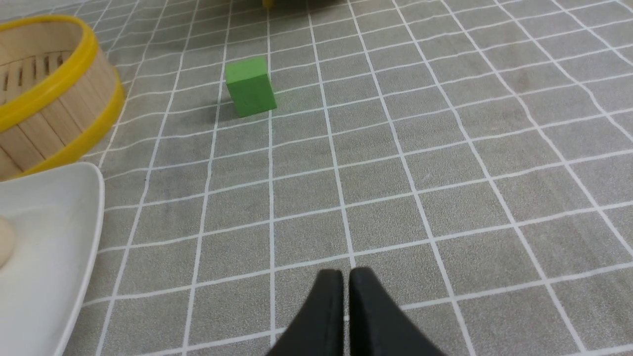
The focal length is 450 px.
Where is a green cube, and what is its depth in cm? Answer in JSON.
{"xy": [249, 87], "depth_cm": 36.2}
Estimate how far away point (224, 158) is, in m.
0.34
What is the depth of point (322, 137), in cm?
34.1
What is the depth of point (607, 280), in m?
0.22
